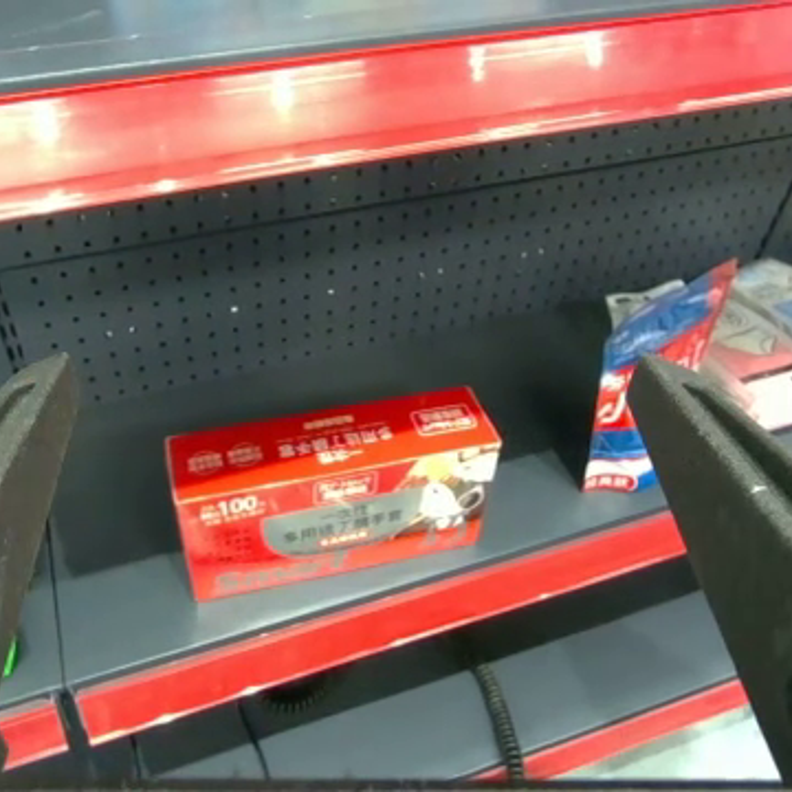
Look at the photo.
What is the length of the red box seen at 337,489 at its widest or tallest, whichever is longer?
Judging from the image, the red box seen at 337,489 is about 9.3 inches long.
